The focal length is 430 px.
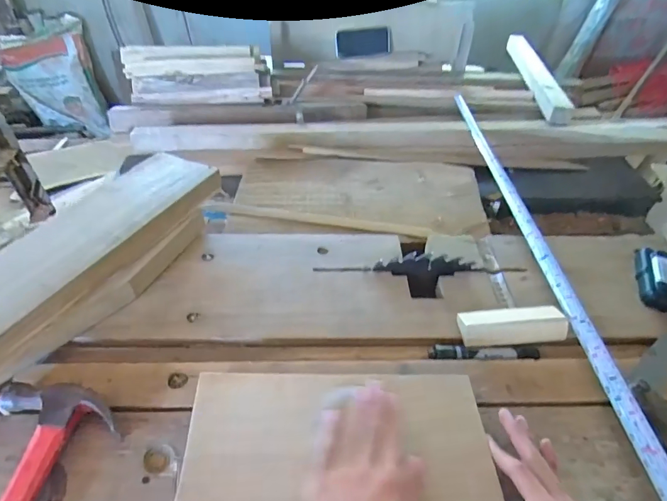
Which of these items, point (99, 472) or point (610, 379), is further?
point (610, 379)

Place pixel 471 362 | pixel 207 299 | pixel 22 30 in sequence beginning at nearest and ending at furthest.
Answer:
pixel 471 362 < pixel 207 299 < pixel 22 30

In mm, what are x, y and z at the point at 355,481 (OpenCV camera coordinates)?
(18, 189, 348)

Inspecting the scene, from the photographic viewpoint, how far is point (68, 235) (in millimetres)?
524

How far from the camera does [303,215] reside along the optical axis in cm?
74.5

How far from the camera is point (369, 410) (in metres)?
0.407

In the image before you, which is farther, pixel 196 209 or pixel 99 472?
pixel 196 209

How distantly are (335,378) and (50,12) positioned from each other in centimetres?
253.7

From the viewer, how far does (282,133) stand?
2.877 ft

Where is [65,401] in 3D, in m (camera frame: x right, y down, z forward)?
(-0.269, 0.152, 0.429)

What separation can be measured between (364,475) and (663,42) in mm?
2692

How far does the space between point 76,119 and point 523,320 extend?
248.5 cm

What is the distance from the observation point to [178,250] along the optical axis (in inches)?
23.99

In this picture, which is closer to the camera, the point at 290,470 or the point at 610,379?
the point at 290,470

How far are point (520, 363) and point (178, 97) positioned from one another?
0.886 meters

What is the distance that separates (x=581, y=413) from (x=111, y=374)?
0.517 meters

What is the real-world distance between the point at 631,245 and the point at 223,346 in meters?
0.618

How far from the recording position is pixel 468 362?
50.4cm

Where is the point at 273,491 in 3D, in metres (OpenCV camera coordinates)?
(-0.051, 0.204, 0.361)

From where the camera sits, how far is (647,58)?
77.29 inches

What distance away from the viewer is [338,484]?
350 millimetres

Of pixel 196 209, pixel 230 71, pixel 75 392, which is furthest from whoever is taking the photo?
pixel 230 71

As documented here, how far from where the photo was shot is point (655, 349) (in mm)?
497
